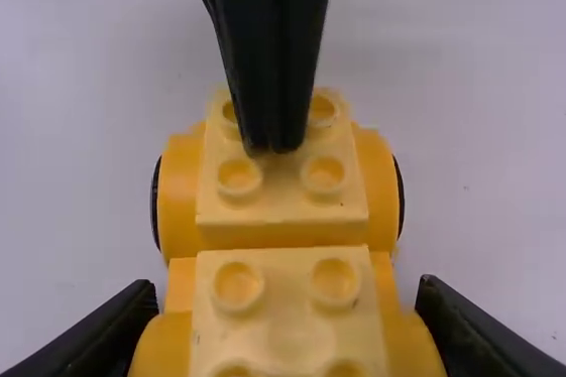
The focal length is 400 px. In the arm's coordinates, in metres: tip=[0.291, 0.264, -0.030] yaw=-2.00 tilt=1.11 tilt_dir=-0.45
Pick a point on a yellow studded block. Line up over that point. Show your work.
Yellow studded block: at (266, 201)
Going straight down, the gripper lands at: (285, 299)
Error right in the picture ≈ -0.005 m
Error up in the picture ≈ 0.009 m
Picture right, in the arm's axes = (cos(yaw), sin(yaw)) = (cos(-2.00), sin(-2.00)) = (-0.416, -0.909)
Picture up, in the arm's axes = (-sin(yaw), cos(yaw)) = (0.909, -0.416)
Move = error right · picture right + error up · picture up = -0.005 · (-0.416, -0.909) + 0.009 · (0.909, -0.416) = (0.010, 0.001) m
New position = tip + move = (0.291, 0.264) + (0.010, 0.001) = (0.301, 0.265) m
Length of the move = √(0.010² + 0.001²) = 0.010 m
Lined up to begin with (within 0.02 m)? 0.010 < 0.02, so yes
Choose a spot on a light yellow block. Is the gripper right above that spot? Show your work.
Light yellow block: at (287, 319)
Going straight down, the gripper lands at: (285, 299)
Error right in the picture ≈ 0.000 m
Error up in the picture ≈ -0.011 m
Picture right, in the arm's axes = (cos(yaw), sin(yaw)) = (cos(-2.00), sin(-2.00)) = (-0.416, -0.909)
Picture up, in the arm's axes = (-sin(yaw), cos(yaw)) = (0.909, -0.416)
Move = error right · picture right + error up · picture up = 0.000 · (-0.416, -0.909) + (-0.011) · (0.909, -0.416) = (-0.010, 0.005) m
New position = tip + move = (0.291, 0.264) + (-0.010, 0.005) = (0.281, 0.269) m
Length of the move = √((-0.010)² + 0.005²) = 0.011 m
Lined up (within 0.02 m)? 0.011 < 0.02, so yes
